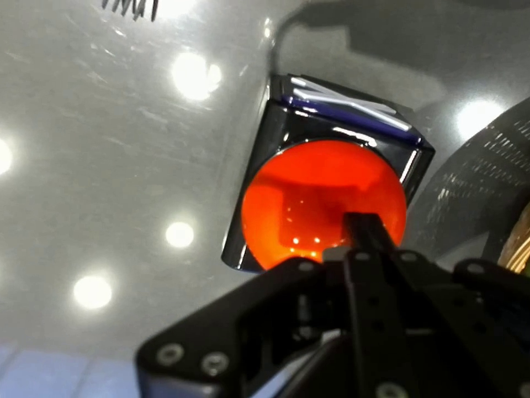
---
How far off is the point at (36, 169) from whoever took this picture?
30.5cm
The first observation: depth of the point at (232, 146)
29.2cm
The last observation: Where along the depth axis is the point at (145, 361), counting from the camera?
8.4cm
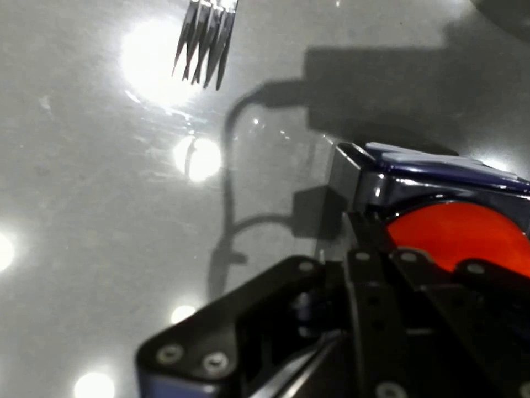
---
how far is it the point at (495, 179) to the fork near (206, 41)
17.1cm
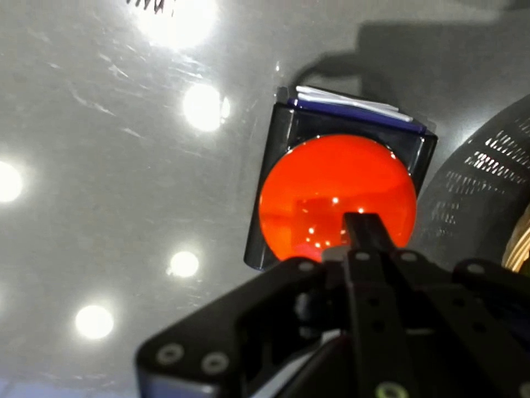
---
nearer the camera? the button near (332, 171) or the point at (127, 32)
the button near (332, 171)
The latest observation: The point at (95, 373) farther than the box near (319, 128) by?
17.3cm
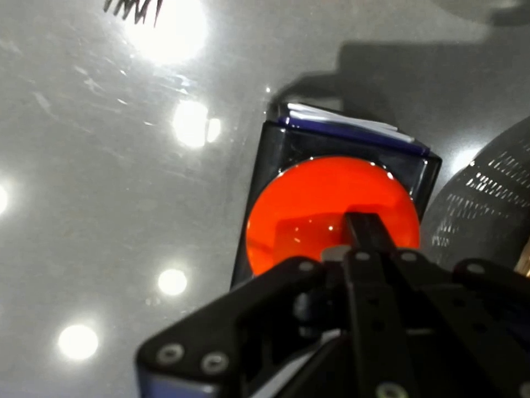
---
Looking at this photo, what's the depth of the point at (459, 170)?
28.0cm
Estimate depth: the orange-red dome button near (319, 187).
17.6cm
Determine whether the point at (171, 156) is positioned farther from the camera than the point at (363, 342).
yes
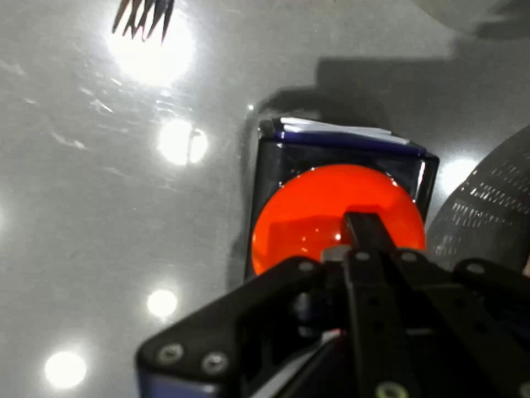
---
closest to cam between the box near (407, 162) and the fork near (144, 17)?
the box
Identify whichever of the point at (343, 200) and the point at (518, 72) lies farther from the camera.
the point at (518, 72)
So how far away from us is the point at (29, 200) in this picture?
28.7cm
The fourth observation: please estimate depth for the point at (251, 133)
27.7cm
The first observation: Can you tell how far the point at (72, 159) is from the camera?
30.0cm
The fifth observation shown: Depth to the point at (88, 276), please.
30.4cm
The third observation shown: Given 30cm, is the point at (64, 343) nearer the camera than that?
no
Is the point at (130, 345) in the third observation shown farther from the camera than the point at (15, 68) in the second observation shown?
yes
